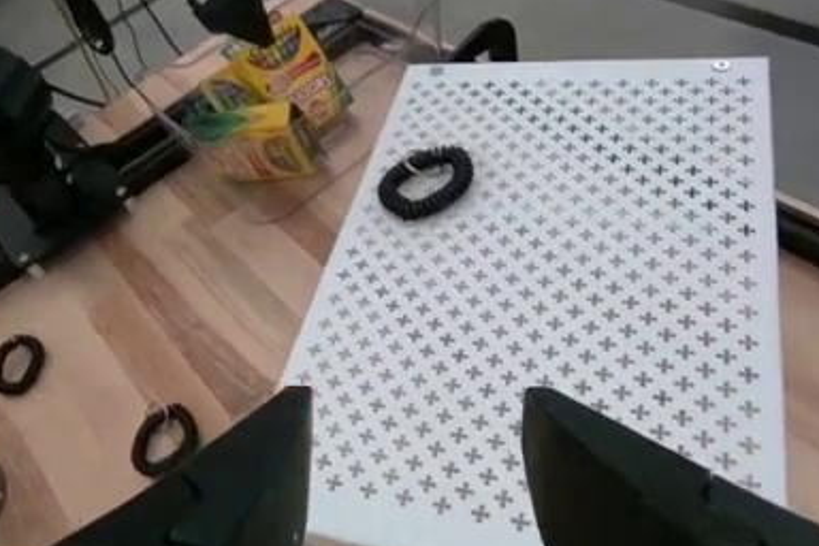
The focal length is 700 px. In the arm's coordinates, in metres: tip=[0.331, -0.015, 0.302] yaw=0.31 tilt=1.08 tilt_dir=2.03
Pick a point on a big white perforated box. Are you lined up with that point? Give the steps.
Big white perforated box: at (581, 284)
Where the gripper would land, going straight down: below the image
Error right in the image ≈ 0.056 m
Error up in the image ≈ 0.166 m
Image right, in the arm's axes = (cos(yaw), sin(yaw)) = (cos(0.31), sin(0.31)) = (0.952, 0.305)
Image up, in the arm's axes = (-sin(yaw), cos(yaw)) = (-0.305, 0.952)
Move = error right · image right + error up · image up = 0.056 · (0.952, 0.305) + 0.166 · (-0.305, 0.952) = (0.003, 0.175) m
Goal = tip + move = (0.331, -0.015) + (0.003, 0.175) = (0.334, 0.160) m
Distance to move = √(0.003² + 0.175²) = 0.175 m
Lined up (within 0.02 m)? 0.175 ≥ 0.02, so no
